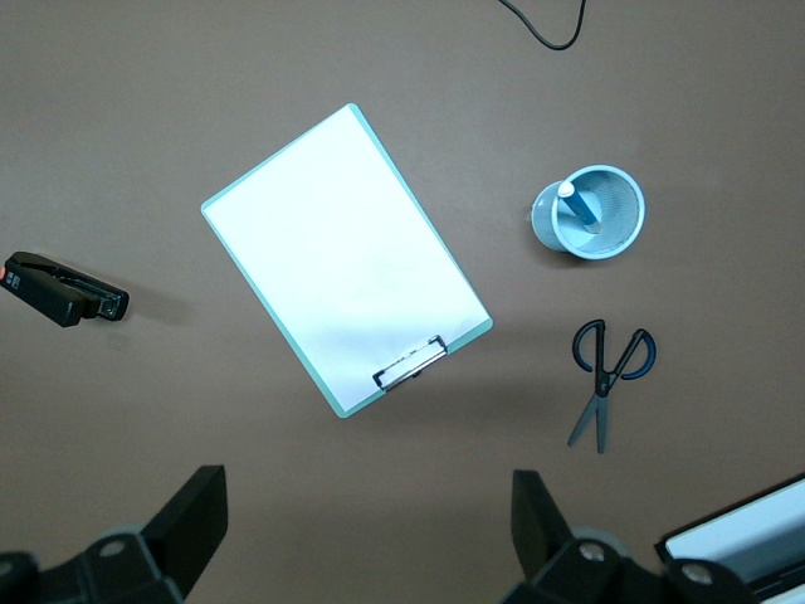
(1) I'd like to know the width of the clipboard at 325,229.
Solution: 221 mm
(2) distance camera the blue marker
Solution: 476 mm
